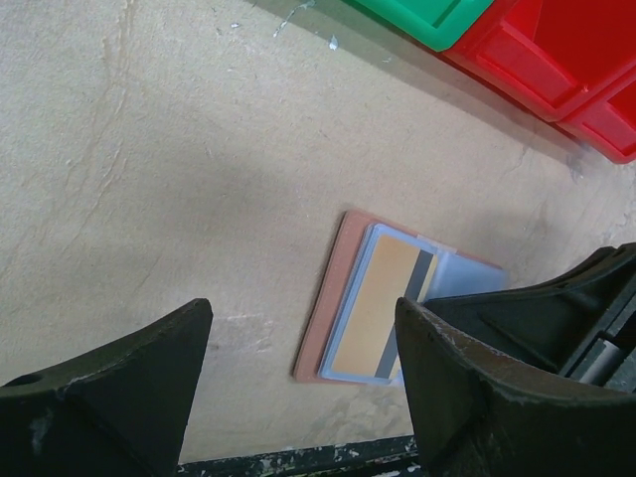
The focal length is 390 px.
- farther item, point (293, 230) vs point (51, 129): point (293, 230)
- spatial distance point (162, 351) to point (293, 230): 116 millimeters
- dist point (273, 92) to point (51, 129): 95 millimeters
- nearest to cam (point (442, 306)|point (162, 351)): point (162, 351)
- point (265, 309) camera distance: 207 millimeters
